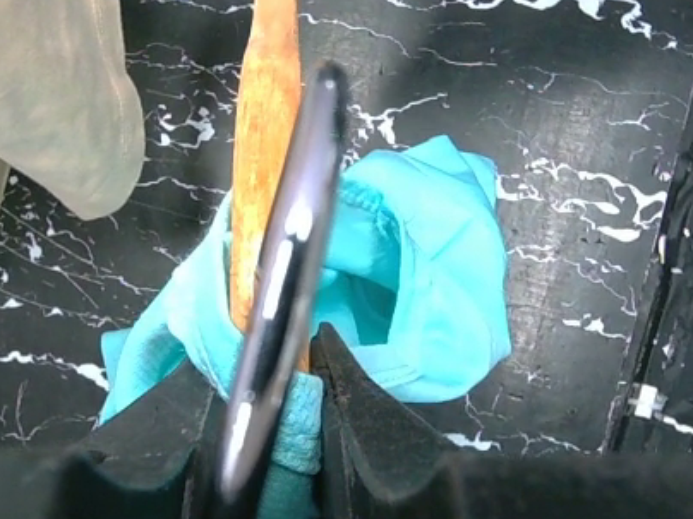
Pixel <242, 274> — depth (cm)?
9.9 cm

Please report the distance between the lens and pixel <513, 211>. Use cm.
46.4 cm

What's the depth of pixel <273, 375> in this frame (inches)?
3.5 in

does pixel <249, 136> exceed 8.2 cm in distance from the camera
Yes

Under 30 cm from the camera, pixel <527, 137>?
No

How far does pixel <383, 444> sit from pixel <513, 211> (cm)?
40.1 cm

